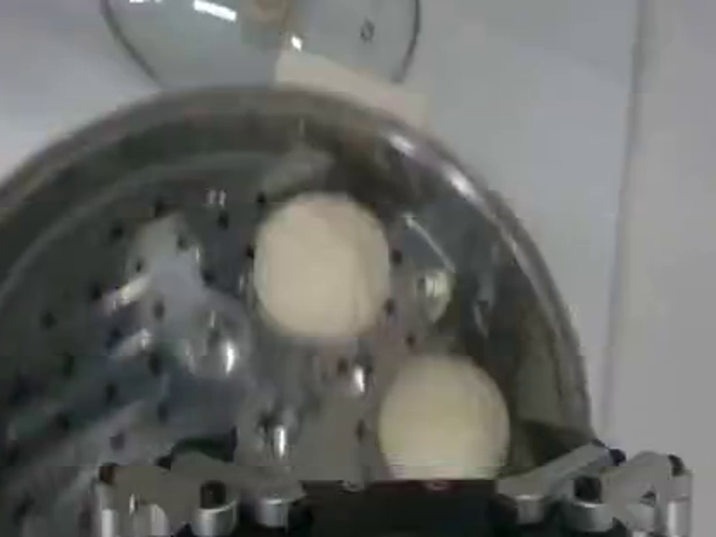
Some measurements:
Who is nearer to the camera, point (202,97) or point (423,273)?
point (202,97)
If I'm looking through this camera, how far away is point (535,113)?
57.3 centimeters
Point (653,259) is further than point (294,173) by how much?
23.5 centimeters
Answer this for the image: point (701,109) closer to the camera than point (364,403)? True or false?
false
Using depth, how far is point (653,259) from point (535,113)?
18.5 centimeters
